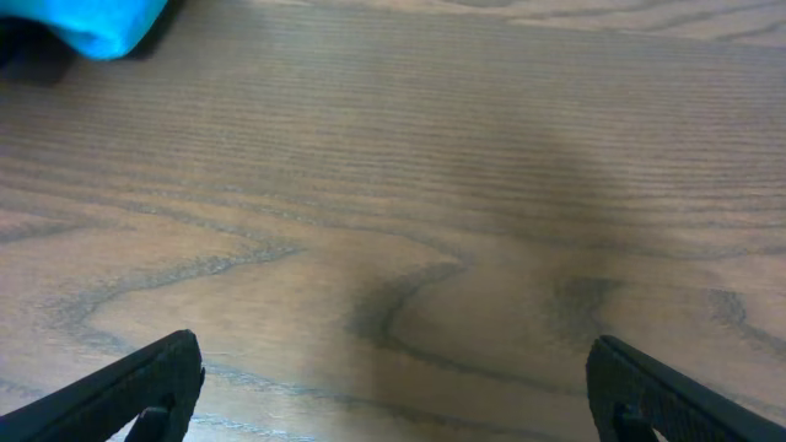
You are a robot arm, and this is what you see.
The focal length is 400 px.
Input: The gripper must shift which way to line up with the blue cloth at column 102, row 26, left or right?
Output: left
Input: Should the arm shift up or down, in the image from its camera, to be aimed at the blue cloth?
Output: up
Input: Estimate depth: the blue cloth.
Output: 0.222 m
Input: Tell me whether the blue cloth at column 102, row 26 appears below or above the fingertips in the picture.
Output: above
